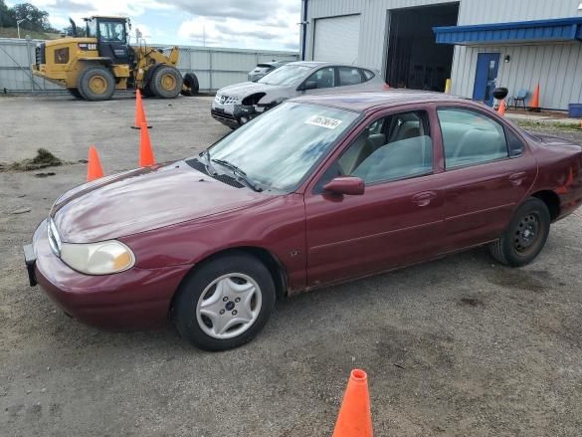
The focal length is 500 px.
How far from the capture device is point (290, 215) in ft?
10.2

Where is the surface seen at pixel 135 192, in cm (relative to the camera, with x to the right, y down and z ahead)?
(-104, -17, 338)

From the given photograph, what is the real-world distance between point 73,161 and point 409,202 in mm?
6744

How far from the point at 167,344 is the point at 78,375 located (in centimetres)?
54

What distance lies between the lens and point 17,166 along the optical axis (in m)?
7.87

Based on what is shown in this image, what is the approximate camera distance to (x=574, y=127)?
13371 mm

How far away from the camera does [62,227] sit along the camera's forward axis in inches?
124

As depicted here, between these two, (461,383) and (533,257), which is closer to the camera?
(461,383)

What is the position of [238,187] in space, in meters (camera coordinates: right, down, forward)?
(-0.35, -0.20, 3.32)

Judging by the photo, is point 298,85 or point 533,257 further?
point 298,85

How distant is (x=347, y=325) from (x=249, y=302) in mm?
782

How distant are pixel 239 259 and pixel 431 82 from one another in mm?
30111

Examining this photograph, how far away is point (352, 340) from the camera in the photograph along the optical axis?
327 cm

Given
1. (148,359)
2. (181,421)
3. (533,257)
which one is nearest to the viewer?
(181,421)

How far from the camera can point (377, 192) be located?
345 cm

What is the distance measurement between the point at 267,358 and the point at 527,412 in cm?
147

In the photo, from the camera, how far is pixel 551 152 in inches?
173

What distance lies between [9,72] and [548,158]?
81.3 feet

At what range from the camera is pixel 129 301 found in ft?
9.09

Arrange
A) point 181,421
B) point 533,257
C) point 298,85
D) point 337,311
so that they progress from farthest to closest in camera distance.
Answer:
point 298,85 > point 533,257 > point 337,311 > point 181,421

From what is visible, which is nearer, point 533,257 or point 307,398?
point 307,398

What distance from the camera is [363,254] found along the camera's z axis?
346 cm

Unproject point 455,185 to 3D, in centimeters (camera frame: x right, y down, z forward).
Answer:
(123, -25, 378)
